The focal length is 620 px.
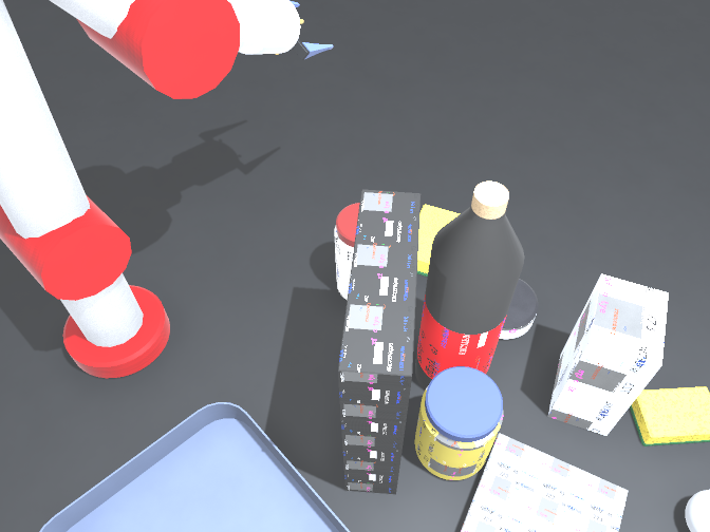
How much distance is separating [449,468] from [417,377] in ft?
0.430

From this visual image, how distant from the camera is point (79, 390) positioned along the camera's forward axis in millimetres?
756

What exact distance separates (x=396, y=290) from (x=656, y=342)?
0.912 feet

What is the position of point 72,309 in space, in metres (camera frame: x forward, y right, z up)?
(0.693, -0.306, -0.048)

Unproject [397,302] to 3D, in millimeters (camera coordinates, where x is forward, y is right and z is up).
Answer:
(498, 35, -29)

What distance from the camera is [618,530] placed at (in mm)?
622

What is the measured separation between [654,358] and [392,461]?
27.0 centimetres

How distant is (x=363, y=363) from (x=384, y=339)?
0.026 meters

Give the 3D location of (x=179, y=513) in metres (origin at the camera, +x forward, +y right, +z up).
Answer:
(0.663, -0.184, -0.260)

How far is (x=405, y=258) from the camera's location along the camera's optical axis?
0.526 metres

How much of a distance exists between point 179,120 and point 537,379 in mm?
714

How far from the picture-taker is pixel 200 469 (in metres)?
0.691

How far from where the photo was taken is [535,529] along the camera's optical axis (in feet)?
2.050

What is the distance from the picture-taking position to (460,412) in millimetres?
604

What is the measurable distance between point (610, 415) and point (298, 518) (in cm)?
35.6

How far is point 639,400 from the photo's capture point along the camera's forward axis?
705 millimetres

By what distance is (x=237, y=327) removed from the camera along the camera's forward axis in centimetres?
80.6

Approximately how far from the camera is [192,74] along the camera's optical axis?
0.511 metres
